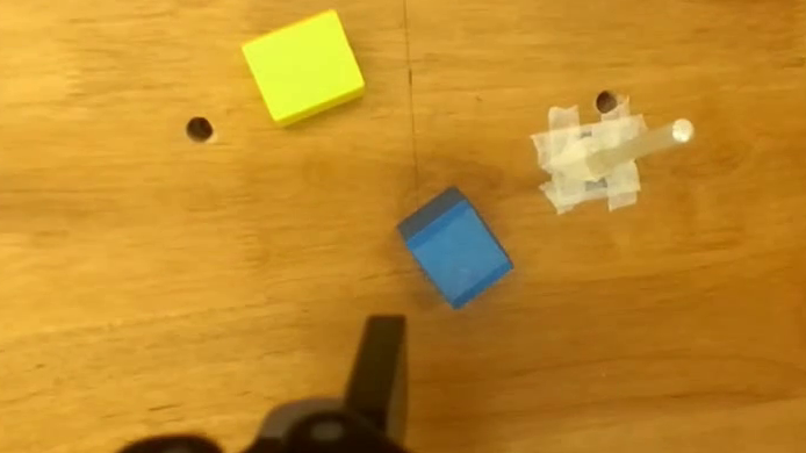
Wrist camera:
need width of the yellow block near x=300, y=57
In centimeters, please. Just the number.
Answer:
3.4
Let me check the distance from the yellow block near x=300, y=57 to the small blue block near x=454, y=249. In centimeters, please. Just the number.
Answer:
8.8
